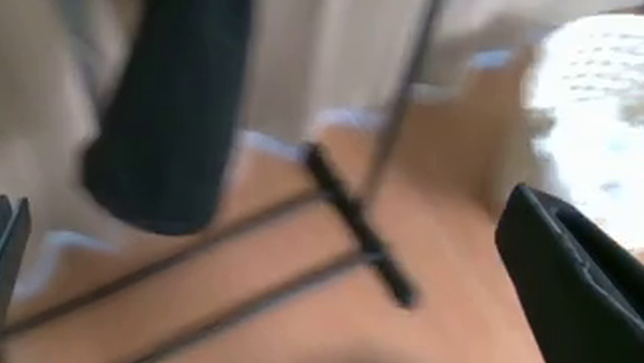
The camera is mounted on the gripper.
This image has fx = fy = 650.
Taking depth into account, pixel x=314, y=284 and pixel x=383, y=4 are 0.53 meters apart.
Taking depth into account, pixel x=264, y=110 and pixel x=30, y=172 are 0.48 meters apart.
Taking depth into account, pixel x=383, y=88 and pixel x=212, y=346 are 0.64 meters apart.
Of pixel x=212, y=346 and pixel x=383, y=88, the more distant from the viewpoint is pixel x=383, y=88.
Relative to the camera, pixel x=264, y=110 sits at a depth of 1.33 meters.
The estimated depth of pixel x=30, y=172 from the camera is 1.08 meters.
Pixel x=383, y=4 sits 1.24 meters from the camera.
